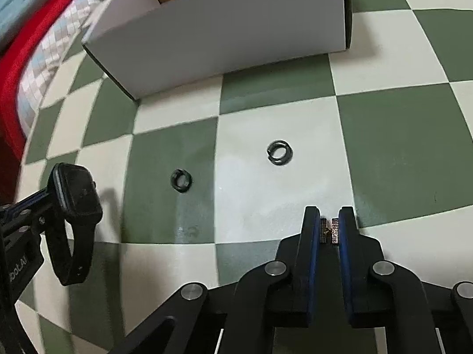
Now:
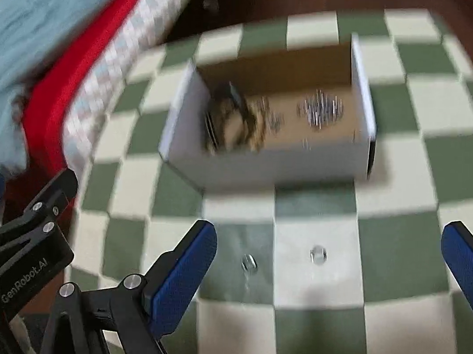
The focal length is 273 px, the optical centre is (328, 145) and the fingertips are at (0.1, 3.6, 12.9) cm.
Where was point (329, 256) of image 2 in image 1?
[297, 154]
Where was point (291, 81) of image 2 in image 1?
out of view
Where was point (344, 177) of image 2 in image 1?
[315, 55]
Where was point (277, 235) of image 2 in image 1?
[221, 132]
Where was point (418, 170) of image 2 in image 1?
[415, 41]
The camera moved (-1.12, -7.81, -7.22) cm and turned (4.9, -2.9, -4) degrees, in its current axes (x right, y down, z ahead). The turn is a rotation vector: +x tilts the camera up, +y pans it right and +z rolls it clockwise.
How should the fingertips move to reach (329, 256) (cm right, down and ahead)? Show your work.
In image 1: (297, 154)
Lens distortion: too large to triangulate
Estimated depth ~ 22.1 cm
Right of the camera ~ 0.1 cm
Down from the camera ~ 9.5 cm
From the fingertips = (right, down, depth) - fingertips = (0.1, 9.5, 22.1) - (0.1, 3.6, 12.9) = (0.0, 5.9, 9.2) cm
Between the fingers? no
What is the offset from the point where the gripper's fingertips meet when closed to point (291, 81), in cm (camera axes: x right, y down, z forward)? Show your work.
In image 1: out of view, so can't triangulate
Estimated depth ~ 29.8 cm
Right of the camera ~ -4.2 cm
Down from the camera ~ -7.2 cm
From the fingertips = (right, down, depth) - fingertips = (-4.2, -7.2, 29.8) - (0.1, 3.6, 12.9) = (-4.3, -10.8, 16.9) cm
Between the fingers? no
